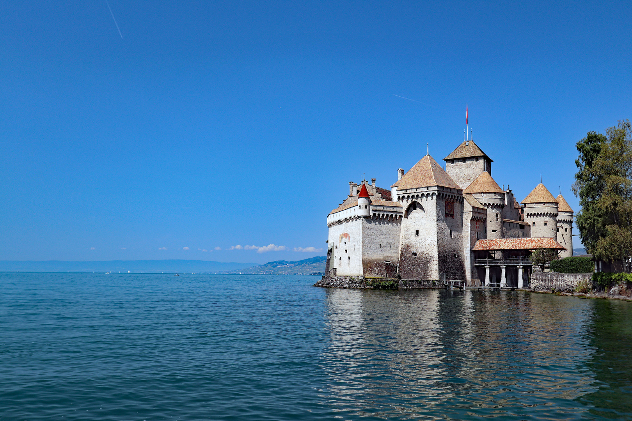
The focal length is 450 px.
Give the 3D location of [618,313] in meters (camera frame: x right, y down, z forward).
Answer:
(19.56, 6.70, 29.30)

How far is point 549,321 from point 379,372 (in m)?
16.3

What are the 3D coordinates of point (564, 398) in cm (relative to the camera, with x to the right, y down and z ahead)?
(653, 494, 1188)

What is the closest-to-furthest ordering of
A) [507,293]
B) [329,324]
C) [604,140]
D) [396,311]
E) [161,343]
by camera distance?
[161,343] → [329,324] → [396,311] → [604,140] → [507,293]

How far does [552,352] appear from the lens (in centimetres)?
1752

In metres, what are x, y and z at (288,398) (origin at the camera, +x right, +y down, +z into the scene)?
(-0.73, 5.01, 12.04)

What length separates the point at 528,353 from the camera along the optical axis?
1744cm

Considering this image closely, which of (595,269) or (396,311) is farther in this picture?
(595,269)

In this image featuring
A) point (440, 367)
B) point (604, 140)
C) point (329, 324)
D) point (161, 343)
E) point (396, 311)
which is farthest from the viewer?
point (604, 140)

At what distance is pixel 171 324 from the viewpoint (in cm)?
2706

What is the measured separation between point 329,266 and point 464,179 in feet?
80.1

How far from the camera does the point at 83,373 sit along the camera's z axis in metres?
14.8

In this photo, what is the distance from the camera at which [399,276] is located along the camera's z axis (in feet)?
188

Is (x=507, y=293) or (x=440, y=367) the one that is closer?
(x=440, y=367)

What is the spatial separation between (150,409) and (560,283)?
158ft

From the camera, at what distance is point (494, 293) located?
165 feet

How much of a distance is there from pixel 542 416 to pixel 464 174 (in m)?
62.0

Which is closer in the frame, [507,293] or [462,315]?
[462,315]

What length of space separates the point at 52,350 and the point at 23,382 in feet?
18.6

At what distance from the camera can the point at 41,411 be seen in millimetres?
11156

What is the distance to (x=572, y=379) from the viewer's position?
13.8m

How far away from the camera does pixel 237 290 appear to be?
71.9 meters

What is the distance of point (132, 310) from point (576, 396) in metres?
32.6
